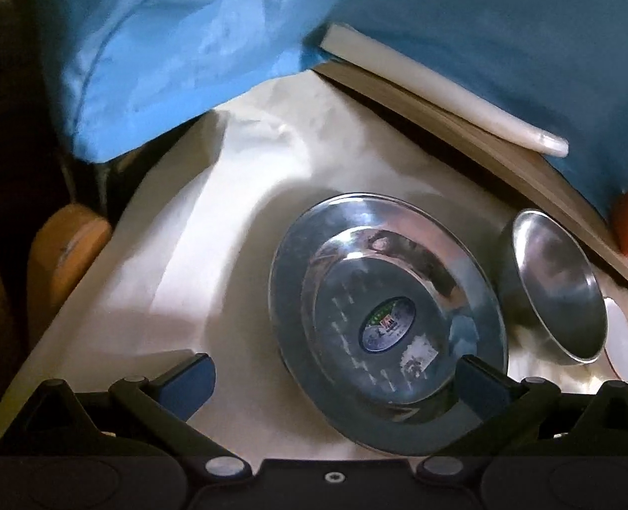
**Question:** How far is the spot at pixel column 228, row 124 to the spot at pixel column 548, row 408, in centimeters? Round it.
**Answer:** 21 centimeters.

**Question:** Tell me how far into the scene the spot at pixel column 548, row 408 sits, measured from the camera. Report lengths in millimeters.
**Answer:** 72 millimeters.

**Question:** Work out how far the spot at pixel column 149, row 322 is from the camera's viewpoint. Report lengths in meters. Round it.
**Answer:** 0.13 meters.

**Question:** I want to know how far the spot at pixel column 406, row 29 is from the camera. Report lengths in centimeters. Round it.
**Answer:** 22 centimeters.

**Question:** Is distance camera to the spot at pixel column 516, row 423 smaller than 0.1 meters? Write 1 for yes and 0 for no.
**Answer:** 1

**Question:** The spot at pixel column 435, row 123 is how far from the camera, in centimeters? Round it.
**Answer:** 24 centimeters.

